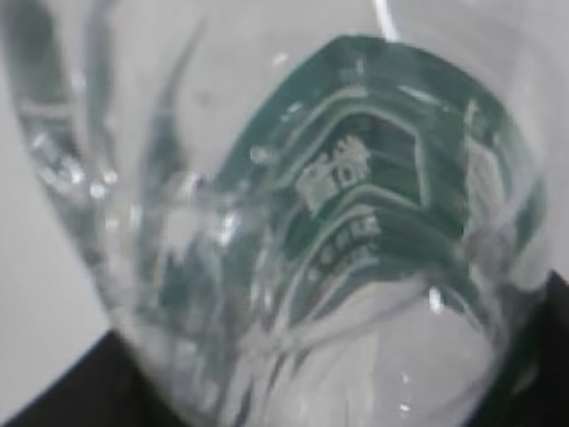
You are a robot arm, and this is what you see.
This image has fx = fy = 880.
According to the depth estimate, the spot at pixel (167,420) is 9 centimetres from the camera.
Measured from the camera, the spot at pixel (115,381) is 9 centimetres away.
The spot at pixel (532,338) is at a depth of 10 centimetres.
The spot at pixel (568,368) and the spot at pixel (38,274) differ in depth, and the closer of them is the spot at pixel (568,368).
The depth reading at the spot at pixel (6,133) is 29 centimetres.
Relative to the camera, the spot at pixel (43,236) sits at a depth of 33 centimetres.
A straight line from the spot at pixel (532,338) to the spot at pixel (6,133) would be 23 centimetres long.
